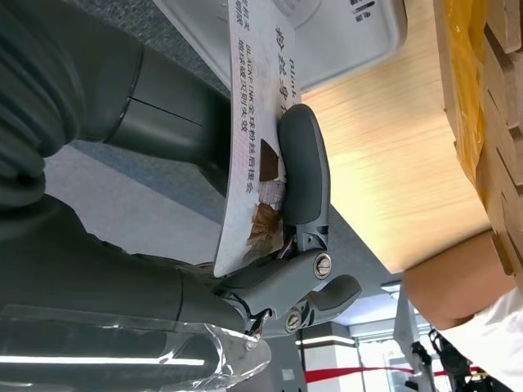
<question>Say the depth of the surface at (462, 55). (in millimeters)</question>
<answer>133 millimeters.</answer>
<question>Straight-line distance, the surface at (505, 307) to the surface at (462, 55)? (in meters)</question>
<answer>0.436 meters.</answer>
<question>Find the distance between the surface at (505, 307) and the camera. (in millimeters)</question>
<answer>435 millimeters.</answer>
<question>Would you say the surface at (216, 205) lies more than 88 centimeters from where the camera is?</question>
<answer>Yes.</answer>
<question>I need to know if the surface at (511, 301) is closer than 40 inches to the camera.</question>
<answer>Yes.</answer>
